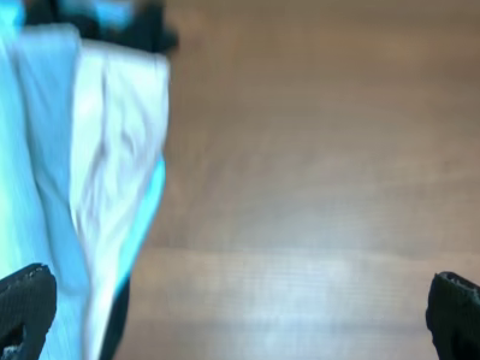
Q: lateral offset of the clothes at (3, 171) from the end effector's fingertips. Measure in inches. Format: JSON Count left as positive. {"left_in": 9.7}
